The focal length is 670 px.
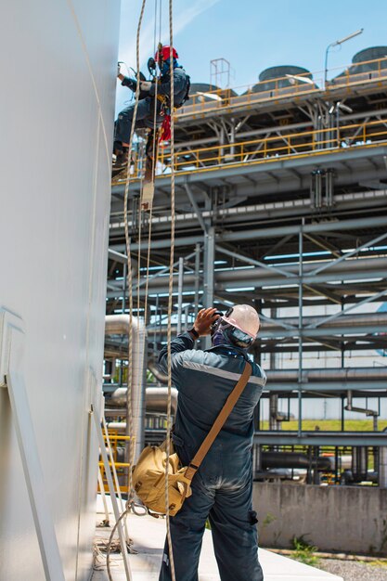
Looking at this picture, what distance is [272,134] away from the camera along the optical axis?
927 inches

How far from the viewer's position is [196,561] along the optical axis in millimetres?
3172

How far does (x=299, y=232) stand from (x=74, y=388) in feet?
53.4

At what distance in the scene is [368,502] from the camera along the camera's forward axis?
1571 centimetres

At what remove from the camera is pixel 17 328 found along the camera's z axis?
1.66m

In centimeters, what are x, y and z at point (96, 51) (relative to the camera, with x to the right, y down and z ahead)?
(-42, -103, 288)

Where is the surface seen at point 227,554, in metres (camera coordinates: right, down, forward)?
(0.17, 1.30, 3.30)

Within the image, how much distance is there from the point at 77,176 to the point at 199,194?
1788 cm

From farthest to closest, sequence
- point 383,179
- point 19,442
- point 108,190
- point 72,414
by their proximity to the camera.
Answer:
1. point 383,179
2. point 108,190
3. point 72,414
4. point 19,442

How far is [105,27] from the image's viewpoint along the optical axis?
3188mm

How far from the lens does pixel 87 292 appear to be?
2980 mm

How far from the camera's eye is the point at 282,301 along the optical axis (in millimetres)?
25047

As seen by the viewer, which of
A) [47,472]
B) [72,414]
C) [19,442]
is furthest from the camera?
[72,414]

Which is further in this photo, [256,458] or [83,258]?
[256,458]

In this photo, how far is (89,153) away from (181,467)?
1.53 metres

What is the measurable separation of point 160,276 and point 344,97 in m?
7.91

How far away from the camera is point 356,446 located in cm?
1933

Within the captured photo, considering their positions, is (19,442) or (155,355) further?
(155,355)

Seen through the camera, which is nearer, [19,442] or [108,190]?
[19,442]

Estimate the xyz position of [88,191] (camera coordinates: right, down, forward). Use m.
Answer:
(-0.45, -0.42, 2.85)

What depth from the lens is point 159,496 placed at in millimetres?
3100

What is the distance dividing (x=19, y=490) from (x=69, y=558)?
110 cm

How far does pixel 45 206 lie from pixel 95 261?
1387 mm
